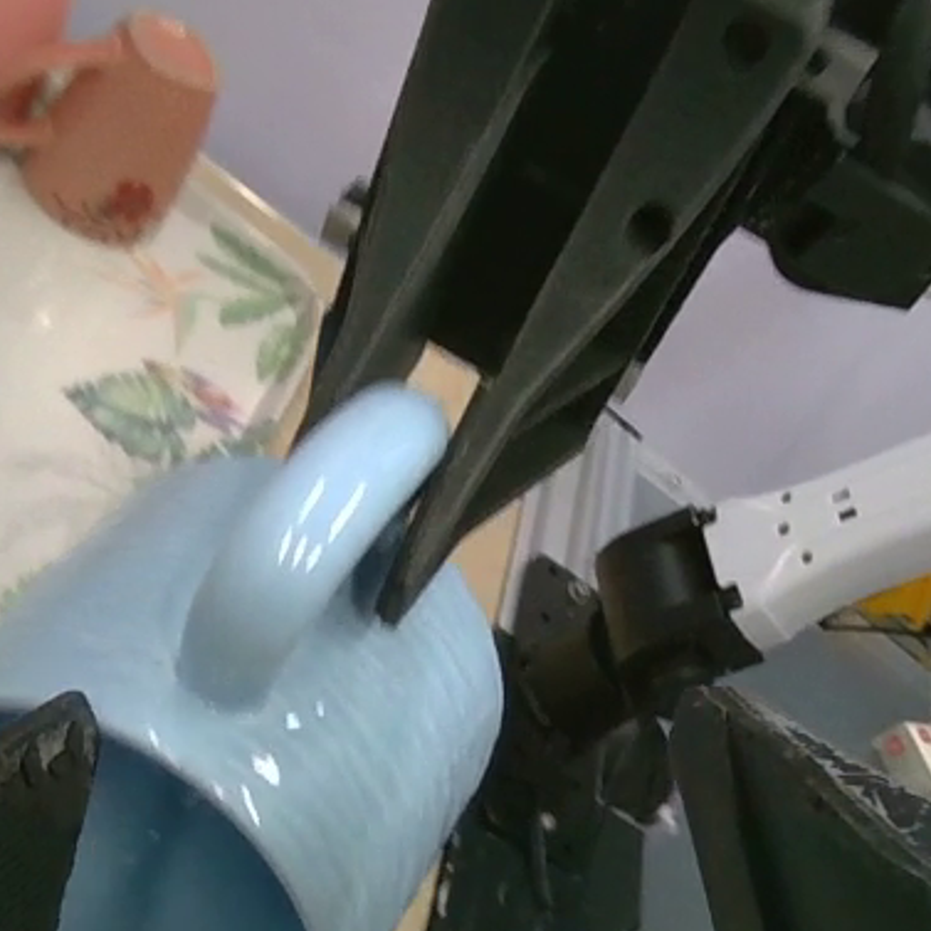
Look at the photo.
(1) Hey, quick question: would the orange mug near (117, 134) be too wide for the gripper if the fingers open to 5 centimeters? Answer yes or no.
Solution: Yes
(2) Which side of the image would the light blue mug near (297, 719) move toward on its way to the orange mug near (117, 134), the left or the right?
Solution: left
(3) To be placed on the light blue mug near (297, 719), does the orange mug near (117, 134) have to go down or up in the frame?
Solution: down
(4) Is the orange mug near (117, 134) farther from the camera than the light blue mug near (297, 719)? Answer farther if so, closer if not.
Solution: farther
